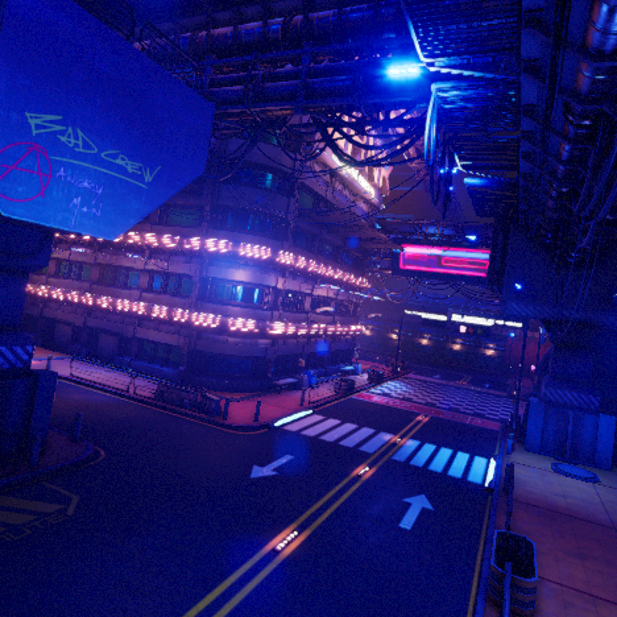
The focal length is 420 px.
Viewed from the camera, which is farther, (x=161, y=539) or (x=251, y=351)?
(x=251, y=351)

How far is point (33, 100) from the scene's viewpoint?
11143 mm

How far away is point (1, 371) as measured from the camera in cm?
1445

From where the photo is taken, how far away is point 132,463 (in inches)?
619

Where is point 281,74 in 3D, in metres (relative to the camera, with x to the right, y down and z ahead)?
(-1.12, -10.31, 18.15)

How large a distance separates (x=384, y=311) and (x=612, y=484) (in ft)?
173

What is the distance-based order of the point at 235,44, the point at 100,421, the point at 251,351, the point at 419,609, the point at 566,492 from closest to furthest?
the point at 419,609, the point at 566,492, the point at 235,44, the point at 100,421, the point at 251,351

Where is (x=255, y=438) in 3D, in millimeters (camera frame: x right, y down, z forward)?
(-2333, 5874, 19880)

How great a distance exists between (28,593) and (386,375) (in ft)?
122

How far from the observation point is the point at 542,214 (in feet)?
55.9

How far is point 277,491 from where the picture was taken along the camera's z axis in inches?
583

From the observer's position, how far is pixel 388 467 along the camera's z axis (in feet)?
59.6

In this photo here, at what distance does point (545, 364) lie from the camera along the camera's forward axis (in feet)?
138

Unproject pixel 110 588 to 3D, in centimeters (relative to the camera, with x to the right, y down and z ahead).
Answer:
(-407, 580, 947)

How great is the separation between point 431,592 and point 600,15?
482 inches

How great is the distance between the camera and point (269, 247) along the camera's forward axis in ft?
89.4

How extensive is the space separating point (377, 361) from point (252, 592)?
4741 centimetres

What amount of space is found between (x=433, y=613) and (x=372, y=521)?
3.91m

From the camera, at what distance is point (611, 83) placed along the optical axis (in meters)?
7.44

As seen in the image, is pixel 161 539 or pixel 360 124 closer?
pixel 161 539

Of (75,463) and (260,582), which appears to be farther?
(75,463)

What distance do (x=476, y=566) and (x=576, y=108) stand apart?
1184cm

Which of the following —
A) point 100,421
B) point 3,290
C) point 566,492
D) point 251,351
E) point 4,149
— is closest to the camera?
point 4,149
